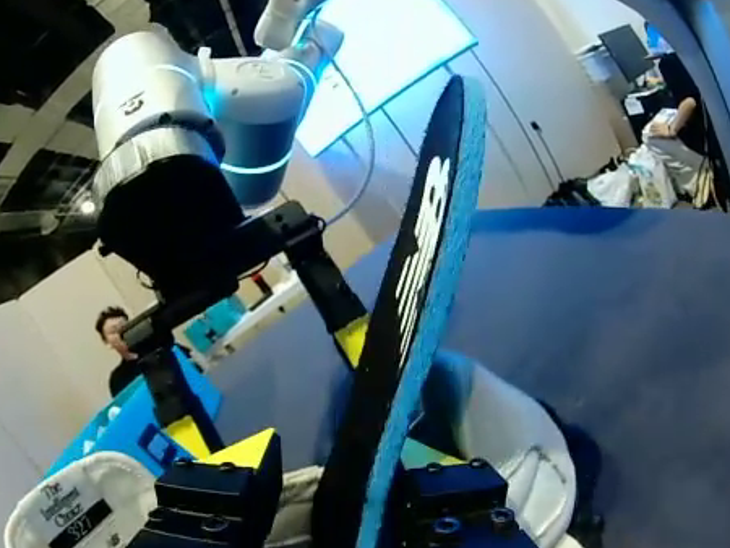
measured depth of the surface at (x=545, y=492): 0.08 m
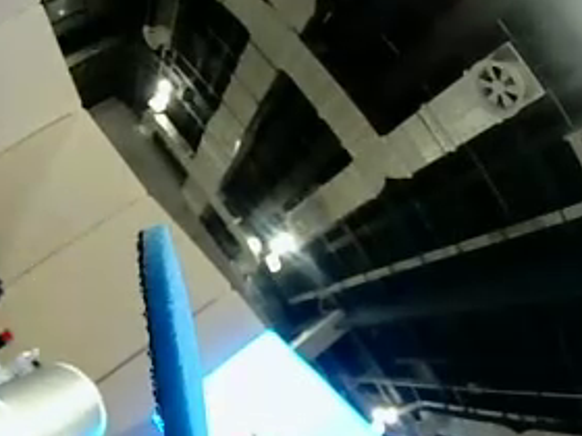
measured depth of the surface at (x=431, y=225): 4.77 m
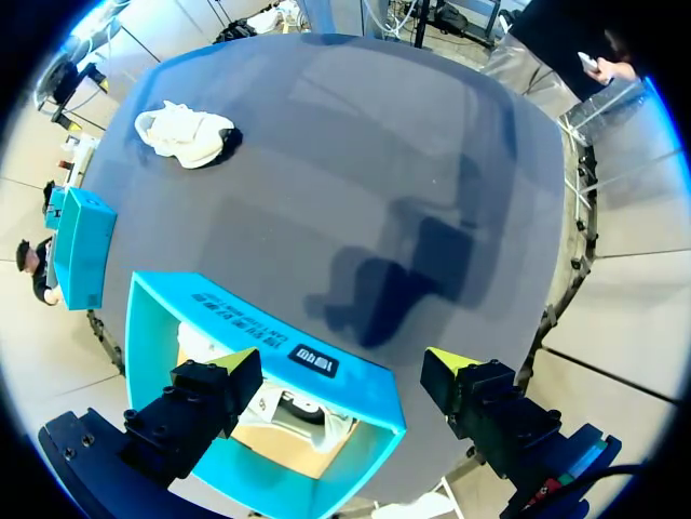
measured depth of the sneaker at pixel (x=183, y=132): 0.28 m
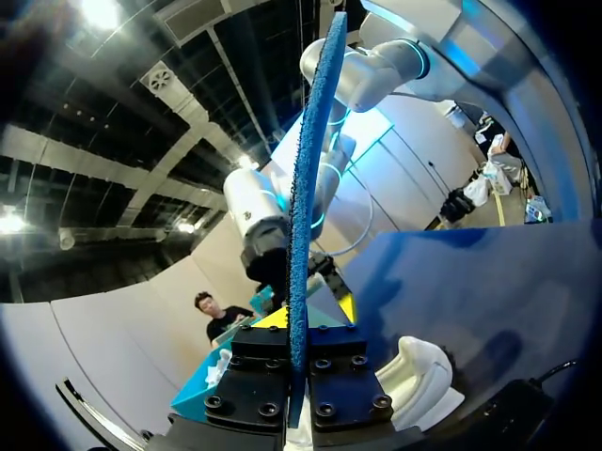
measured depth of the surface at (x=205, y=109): 3.28 m
